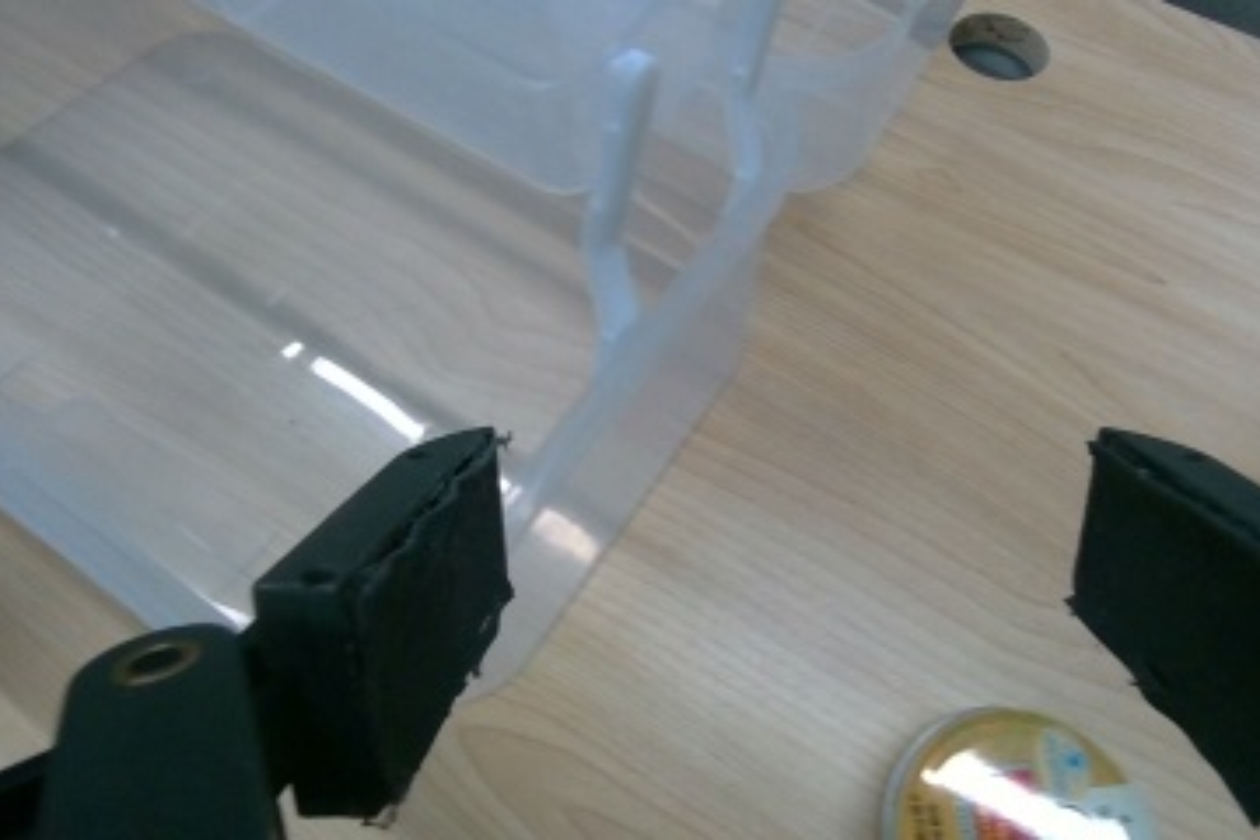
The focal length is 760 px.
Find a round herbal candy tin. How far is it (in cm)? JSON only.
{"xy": [1002, 778], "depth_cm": 20.2}
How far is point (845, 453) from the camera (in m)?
0.269
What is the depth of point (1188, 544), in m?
0.078
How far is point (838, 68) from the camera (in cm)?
35.6
